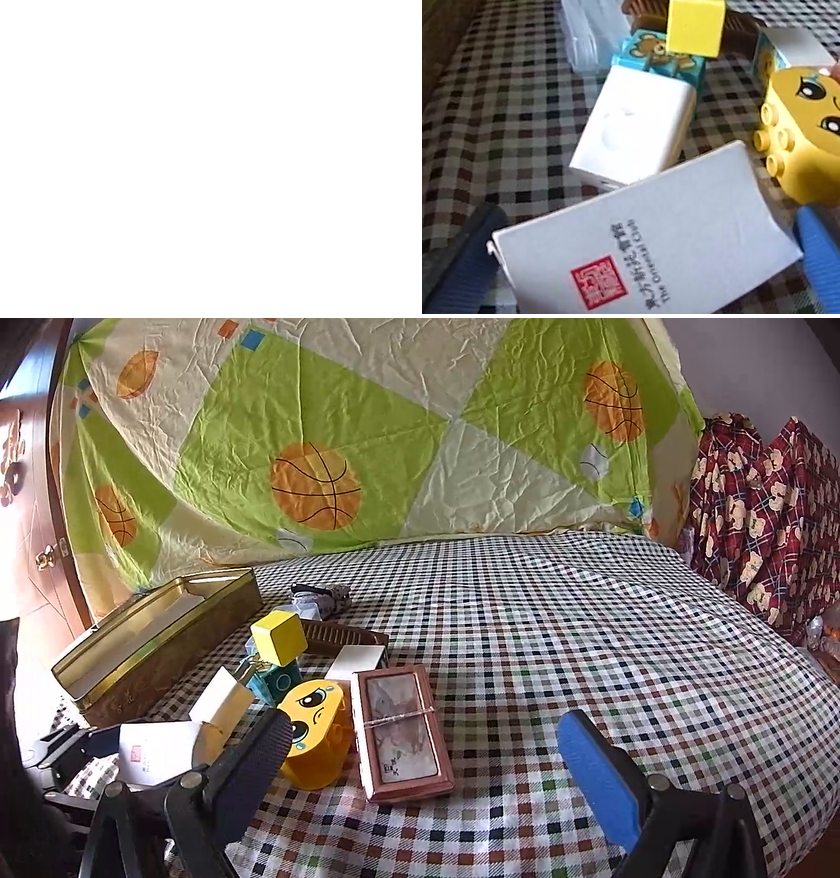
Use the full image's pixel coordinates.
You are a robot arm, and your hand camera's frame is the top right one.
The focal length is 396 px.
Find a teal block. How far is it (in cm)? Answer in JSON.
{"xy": [658, 60], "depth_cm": 18.0}
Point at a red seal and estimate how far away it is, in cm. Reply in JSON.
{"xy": [599, 283], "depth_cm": 8.7}
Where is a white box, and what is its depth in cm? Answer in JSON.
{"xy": [634, 134], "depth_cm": 14.7}
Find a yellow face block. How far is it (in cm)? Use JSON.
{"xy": [817, 136], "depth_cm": 14.5}
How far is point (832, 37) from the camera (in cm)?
27.9
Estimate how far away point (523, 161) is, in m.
0.167
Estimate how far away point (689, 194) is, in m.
0.102
